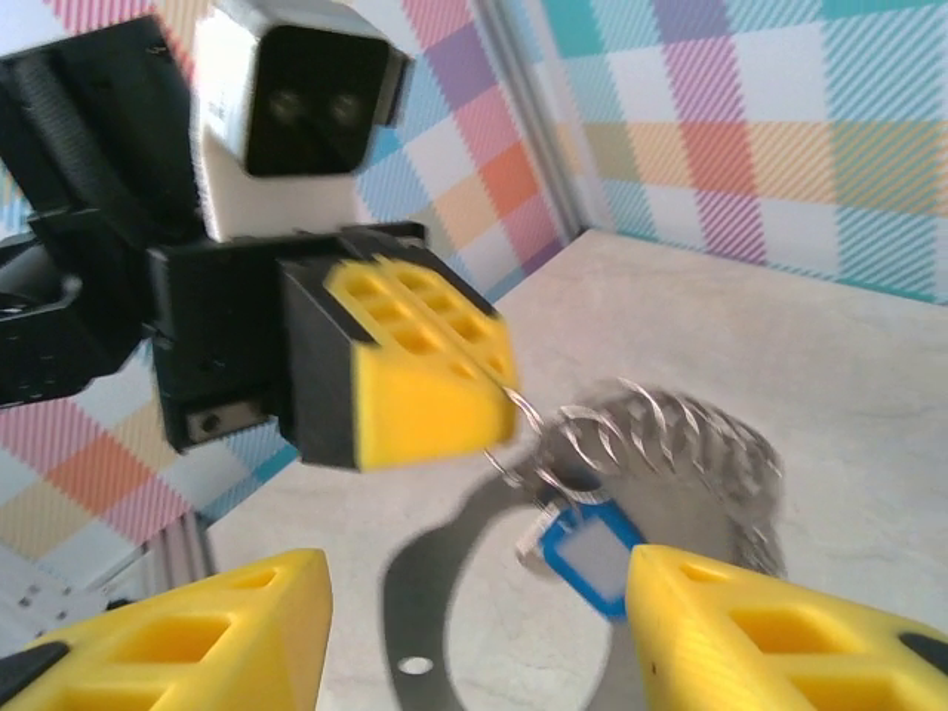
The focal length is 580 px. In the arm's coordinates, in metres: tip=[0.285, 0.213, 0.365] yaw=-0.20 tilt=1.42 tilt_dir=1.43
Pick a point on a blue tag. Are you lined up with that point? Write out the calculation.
Blue tag: at (590, 553)
Spot straight below the gripper: below the picture
Offset right in the picture: about 0.011 m
Offset up in the picture: about 0.033 m
Picture right, in the arm's axes = (cos(yaw), sin(yaw)) = (cos(-0.20), sin(-0.20)) = (0.980, -0.199)
Picture up, in the arm's axes = (-sin(yaw), cos(yaw)) = (0.199, 0.980)
Move = offset right * picture right + offset up * picture up = 0.011 * (0.980, -0.199) + 0.033 * (0.199, 0.980) = (0.017, 0.030) m
Goal = tip + move = (0.285, 0.213) + (0.017, 0.030) = (0.302, 0.243) m
Length of the move = sqrt(0.017^2 + 0.030^2) = 0.034 m
Lined up (within 0.02 m)? 0.034 >= 0.02, so no
